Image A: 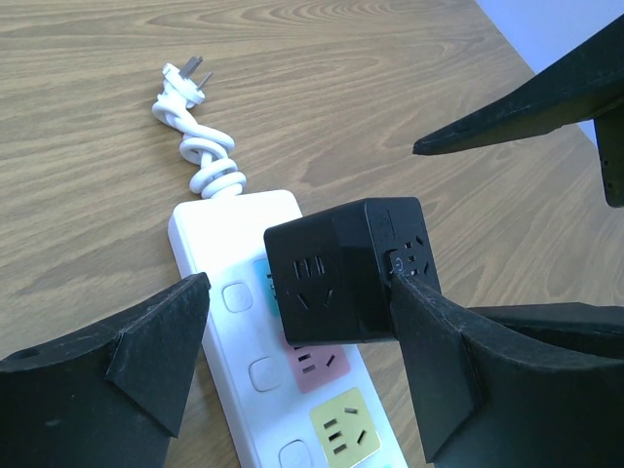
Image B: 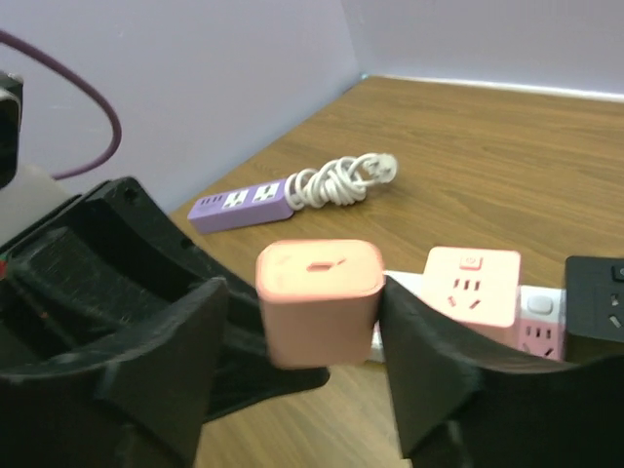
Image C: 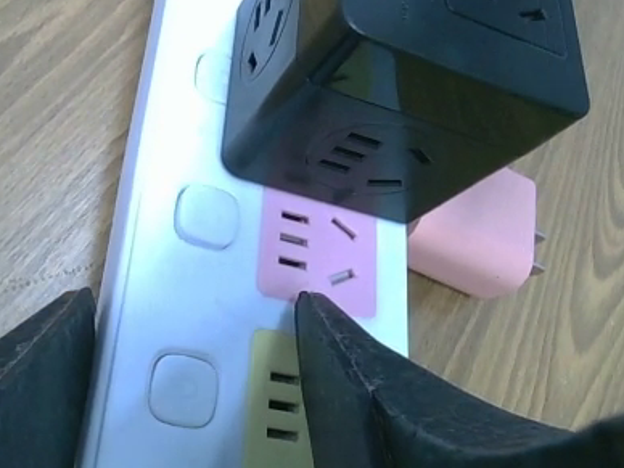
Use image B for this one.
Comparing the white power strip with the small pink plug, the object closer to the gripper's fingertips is the small pink plug.
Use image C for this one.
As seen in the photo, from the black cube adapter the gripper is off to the left.
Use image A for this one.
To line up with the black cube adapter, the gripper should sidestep right.
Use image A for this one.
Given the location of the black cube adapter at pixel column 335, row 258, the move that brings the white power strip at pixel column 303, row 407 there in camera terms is 1.5 cm right, 7.6 cm up and 2.8 cm back.
